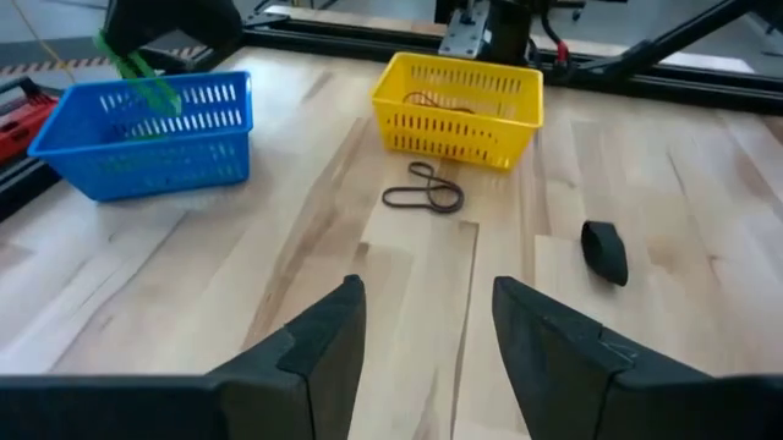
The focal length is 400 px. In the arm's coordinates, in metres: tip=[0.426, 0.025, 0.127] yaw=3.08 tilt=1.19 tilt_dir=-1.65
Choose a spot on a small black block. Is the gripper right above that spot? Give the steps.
Small black block: pixel (602, 249)
Where the gripper would land: below the picture
Offset right in the picture ≈ 0.141 m
Offset up in the picture ≈ 0.126 m
Picture right, in the arm's axes = (cos(yaw), sin(yaw)) = (cos(3.08), sin(3.08)) = (-0.998, 0.062)
Picture up, in the arm's axes = (-sin(yaw), cos(yaw)) = (-0.062, -0.998)
Move = offset right × picture right + offset up × picture up = 0.141 × (-0.998, 0.062) + 0.126 × (-0.062, -0.998) = (-0.149, -0.117) m
Target = tip + move = (0.426, 0.025) + (-0.149, -0.117) = (0.277, -0.092) m
Distance to move = √((-0.149)² + (-0.117)²) = 0.189 m
Lined up (within 0.02 m)? 0.189 ≥ 0.02, so no
